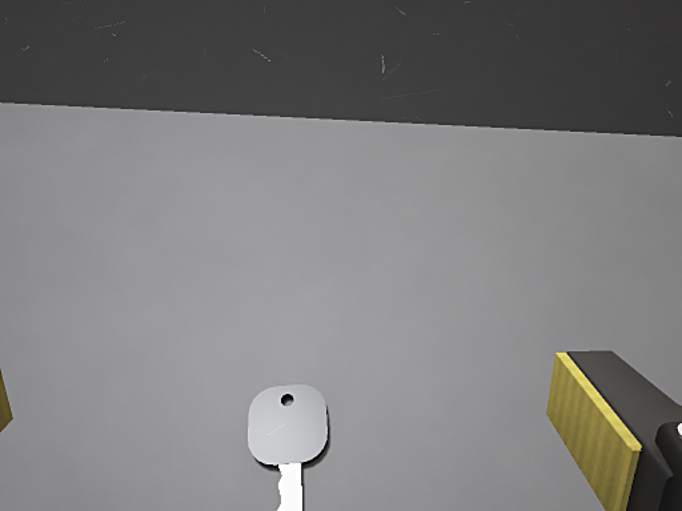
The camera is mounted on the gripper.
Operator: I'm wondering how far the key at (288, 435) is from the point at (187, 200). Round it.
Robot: About 4 inches apart.
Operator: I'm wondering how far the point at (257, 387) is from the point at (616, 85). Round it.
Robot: About 9 inches apart.
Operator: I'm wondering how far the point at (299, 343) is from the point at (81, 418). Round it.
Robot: About 3 inches apart.
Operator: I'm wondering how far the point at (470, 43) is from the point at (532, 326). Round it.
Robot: About 7 inches apart.
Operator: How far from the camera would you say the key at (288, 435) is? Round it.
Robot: It's roughly 6 inches from the lens.
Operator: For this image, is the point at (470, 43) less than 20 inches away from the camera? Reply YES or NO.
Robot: YES
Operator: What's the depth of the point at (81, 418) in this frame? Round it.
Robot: Around 6 inches.
